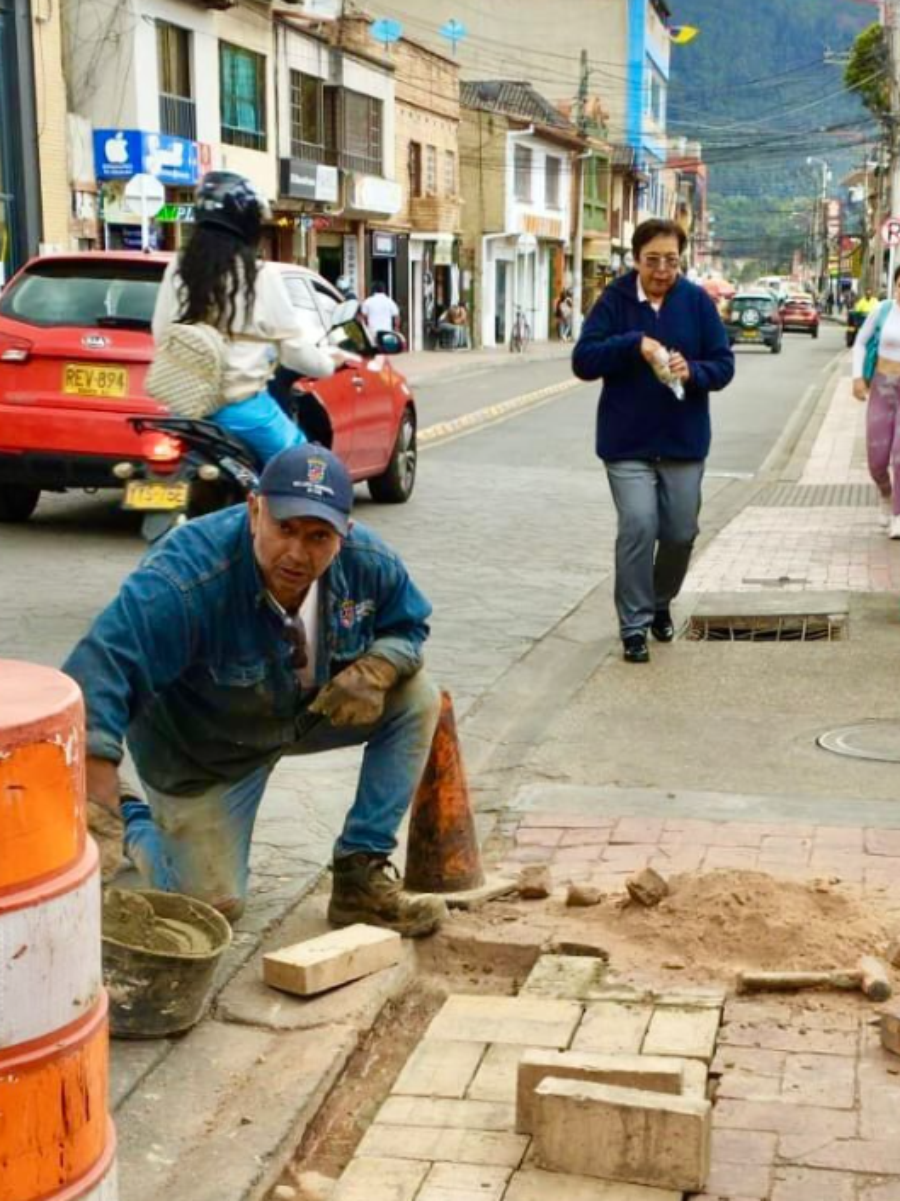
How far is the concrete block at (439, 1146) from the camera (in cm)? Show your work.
Edges: (359, 1142), (525, 1149)
Real size ≈ 30.3 cm
Size in pixels = √((525 − 359)² + (1149 − 1142)²) = 166 px
Focal length ≈ 1810 px
Distance = focal length × real size ÷ size in pixels = 1810 × 30.3 ÷ 166 = 330.4 cm
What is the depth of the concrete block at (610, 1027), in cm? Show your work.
Edges: (576, 1027), (647, 1027)
Real size ≈ 14.7 cm
Size in pixels = 647 − 576 = 71 px
Distance = focal length × real size ÷ size in pixels = 1810 × 14.7 ÷ 71 = 374.7 cm
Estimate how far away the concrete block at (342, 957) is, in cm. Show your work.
Edges: (266, 984), (401, 935)
Real size ≈ 31.5 cm
Size in pixels = √((401 − 266)² + (984 − 935)²) = 144 px
Distance = focal length × real size ÷ size in pixels = 1810 × 31.5 ÷ 144 = 395.9 cm
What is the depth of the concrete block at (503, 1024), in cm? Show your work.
Edges: (434, 1016), (576, 1026)
Real size ≈ 30.4 cm
Size in pixels = √((576 − 434)² + (1026 − 1016)²) = 142 px
Distance = focal length × real size ÷ size in pixels = 1810 × 30.4 ÷ 142 = 387.5 cm
